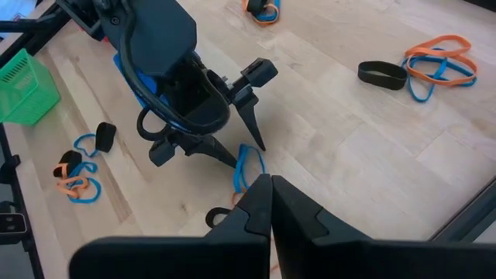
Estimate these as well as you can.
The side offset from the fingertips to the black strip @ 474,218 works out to twenty centimetres to the right.
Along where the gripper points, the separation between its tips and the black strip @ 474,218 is ten centimetres.
